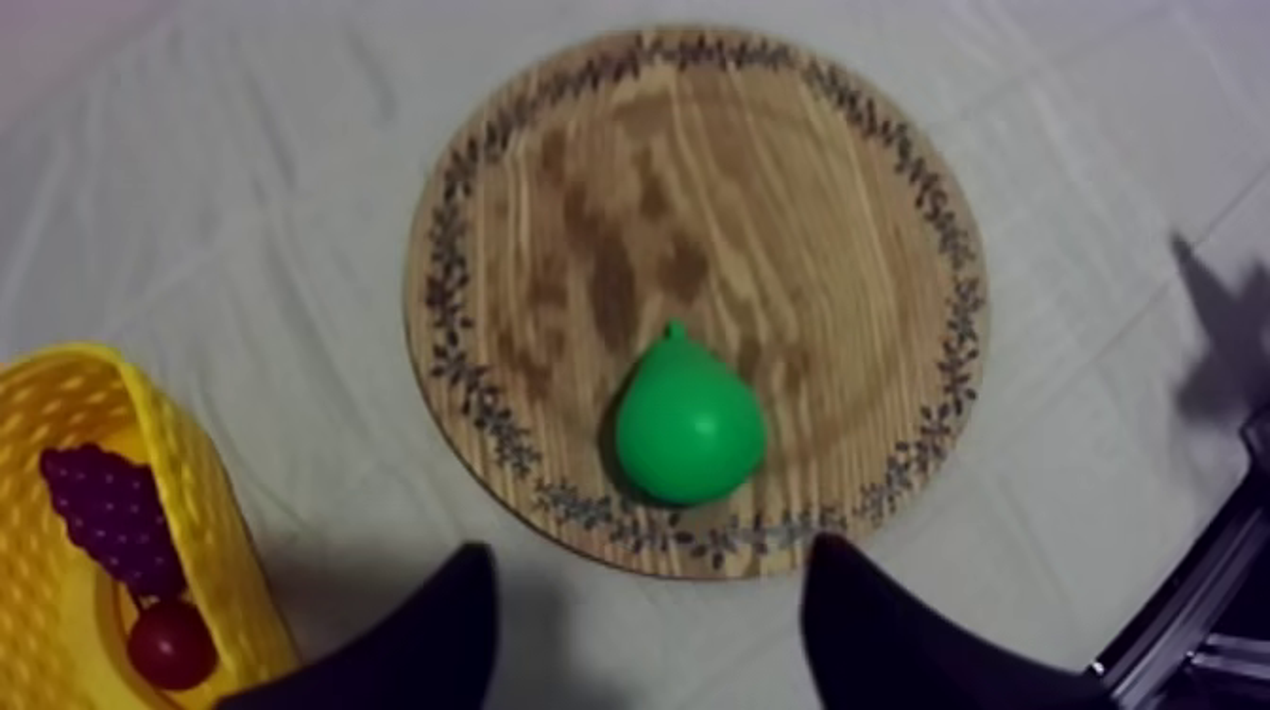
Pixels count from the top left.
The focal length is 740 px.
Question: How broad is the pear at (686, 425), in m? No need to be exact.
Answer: 0.07

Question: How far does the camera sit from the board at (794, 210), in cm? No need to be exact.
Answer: 40

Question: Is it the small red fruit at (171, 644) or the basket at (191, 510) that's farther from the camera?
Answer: small red fruit

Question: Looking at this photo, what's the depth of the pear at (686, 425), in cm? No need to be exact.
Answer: 33

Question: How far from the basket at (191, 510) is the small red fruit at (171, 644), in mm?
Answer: 114

